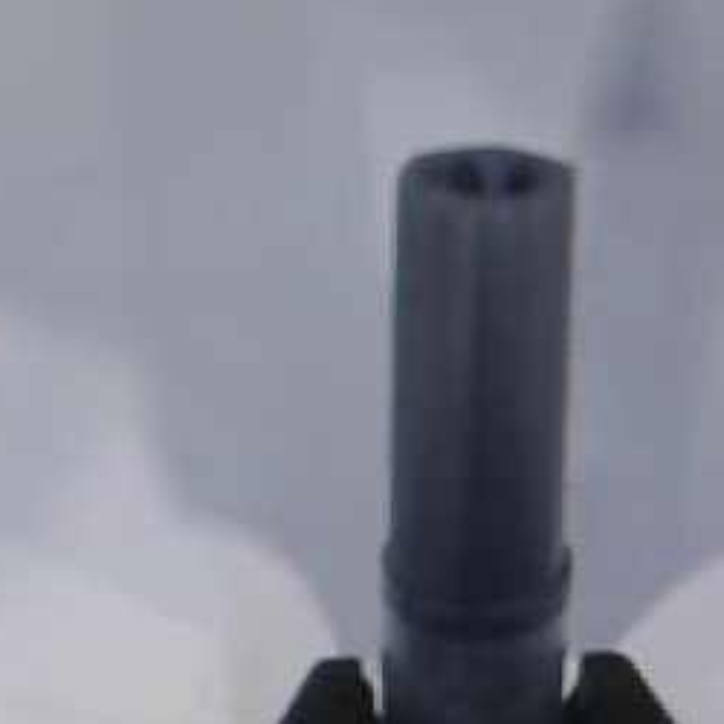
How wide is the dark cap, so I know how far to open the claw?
0.5 in
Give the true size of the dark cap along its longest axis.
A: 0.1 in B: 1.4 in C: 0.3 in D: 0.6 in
B
